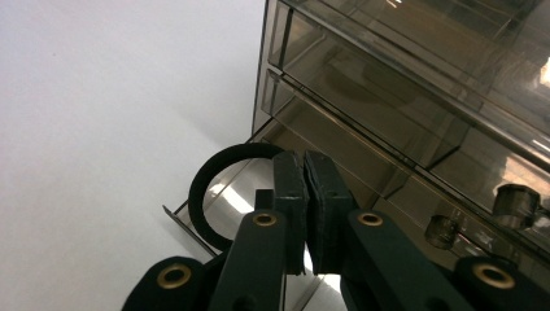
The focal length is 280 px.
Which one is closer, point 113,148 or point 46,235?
point 46,235

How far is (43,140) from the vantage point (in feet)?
0.558

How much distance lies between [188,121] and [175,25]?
0.097 meters

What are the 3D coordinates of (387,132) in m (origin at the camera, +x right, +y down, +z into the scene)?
(0.043, -0.009, 0.108)

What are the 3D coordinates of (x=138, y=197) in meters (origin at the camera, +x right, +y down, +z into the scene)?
(-0.078, 0.024, 0.161)

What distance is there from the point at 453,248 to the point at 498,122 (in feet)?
0.197

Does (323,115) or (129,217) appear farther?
(129,217)

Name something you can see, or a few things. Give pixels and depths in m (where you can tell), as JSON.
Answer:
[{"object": "bottom drawer", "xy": [238, 200], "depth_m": 0.168}, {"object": "black ring", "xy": [214, 188]}]

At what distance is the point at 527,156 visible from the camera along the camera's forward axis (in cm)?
7.8

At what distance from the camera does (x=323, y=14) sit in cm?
9.5

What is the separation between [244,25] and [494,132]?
0.212 meters

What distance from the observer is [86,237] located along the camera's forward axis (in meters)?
0.148

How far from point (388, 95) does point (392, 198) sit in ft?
0.188

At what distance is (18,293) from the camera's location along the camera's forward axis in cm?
13.3

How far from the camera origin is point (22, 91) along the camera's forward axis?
0.606 feet

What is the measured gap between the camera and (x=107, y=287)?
13.8cm

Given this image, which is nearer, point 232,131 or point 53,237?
point 53,237

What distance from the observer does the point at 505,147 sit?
0.266 feet
